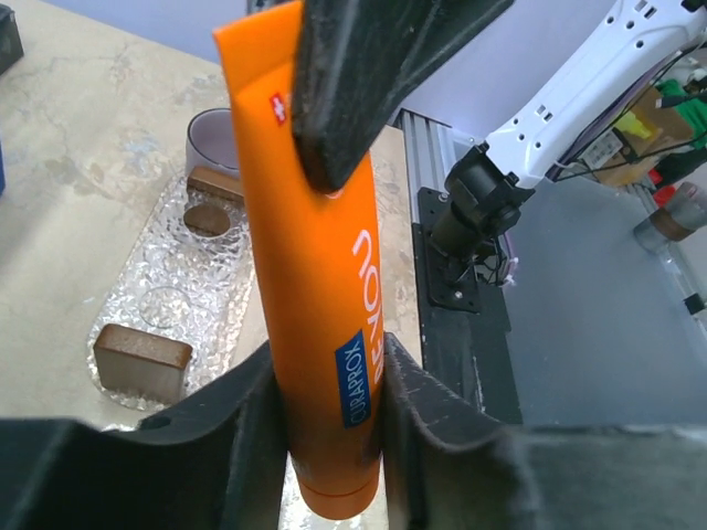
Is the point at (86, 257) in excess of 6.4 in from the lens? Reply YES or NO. YES
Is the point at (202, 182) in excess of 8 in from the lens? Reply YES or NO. YES
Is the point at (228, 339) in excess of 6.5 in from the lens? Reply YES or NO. YES
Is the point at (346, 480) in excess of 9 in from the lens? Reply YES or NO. NO
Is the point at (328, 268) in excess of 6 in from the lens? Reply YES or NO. NO
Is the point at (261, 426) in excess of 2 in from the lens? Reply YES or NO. YES
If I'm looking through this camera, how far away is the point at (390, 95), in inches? 2.9 in
